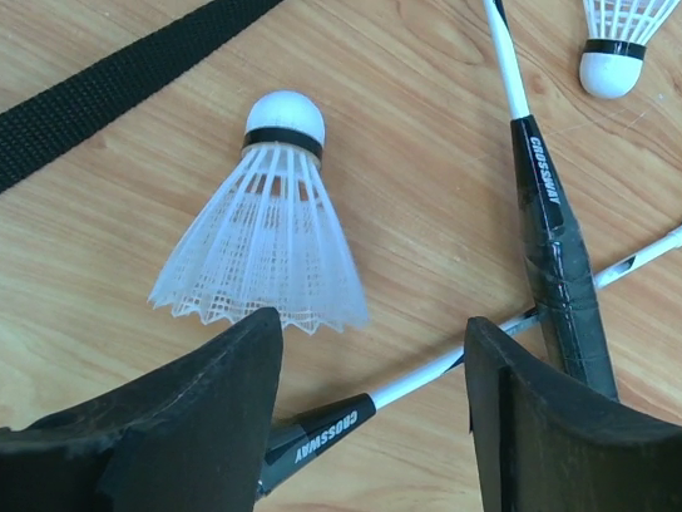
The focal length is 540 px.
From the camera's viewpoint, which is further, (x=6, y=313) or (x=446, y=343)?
(x=446, y=343)

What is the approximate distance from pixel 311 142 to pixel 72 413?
0.408 ft

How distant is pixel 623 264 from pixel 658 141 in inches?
2.79

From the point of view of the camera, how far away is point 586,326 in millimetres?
212

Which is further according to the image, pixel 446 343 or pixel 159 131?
pixel 446 343

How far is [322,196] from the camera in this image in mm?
188

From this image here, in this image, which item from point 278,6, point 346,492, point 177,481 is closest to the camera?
point 177,481

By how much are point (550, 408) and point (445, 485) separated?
0.177 meters

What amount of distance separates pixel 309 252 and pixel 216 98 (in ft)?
0.202

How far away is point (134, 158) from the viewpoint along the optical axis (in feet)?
0.597

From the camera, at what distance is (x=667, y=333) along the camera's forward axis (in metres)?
0.281

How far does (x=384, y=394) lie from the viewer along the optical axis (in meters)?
0.207

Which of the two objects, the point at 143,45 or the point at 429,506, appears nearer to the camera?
the point at 143,45

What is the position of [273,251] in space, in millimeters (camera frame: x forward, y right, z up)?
(185, -22, 1)

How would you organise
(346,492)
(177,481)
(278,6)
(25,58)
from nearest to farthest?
(177,481)
(25,58)
(278,6)
(346,492)

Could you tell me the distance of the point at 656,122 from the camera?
26.5 centimetres

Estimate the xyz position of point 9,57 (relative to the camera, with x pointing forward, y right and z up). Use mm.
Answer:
(168, -97, 59)

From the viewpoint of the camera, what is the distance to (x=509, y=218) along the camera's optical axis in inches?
9.30

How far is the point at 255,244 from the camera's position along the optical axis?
18.3 centimetres

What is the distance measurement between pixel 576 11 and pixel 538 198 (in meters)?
0.103

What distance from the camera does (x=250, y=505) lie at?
0.121 meters

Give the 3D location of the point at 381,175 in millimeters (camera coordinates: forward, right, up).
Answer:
(213, 17, 32)

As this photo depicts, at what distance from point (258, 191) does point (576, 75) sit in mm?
163
